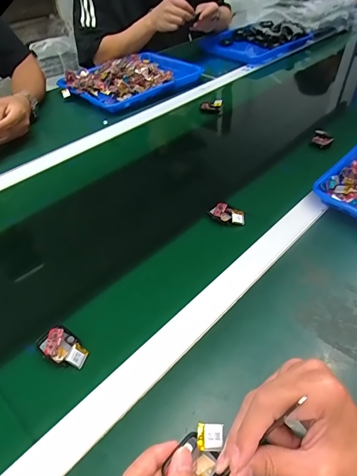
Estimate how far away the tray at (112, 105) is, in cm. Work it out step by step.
Opposite edges: (57, 84), (203, 69)
Real size ~ 39.2 cm
Size in pixels = sqrt((203 - 57)**2 + (84 - 69)**2) = 147 px
Focal length ~ 350 px
Depth = focal length * real size / size in pixels = 350 * 39.2 / 147 = 93.3 cm
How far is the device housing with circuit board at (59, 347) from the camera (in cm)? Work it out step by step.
Opposite edges: (46, 333), (81, 369)
Real size ~ 5.6 cm
Size in pixels = sqrt((81 - 46)**2 + (369 - 333)**2) = 50 px
Depth = focal length * real size / size in pixels = 350 * 5.6 / 50 = 39.2 cm
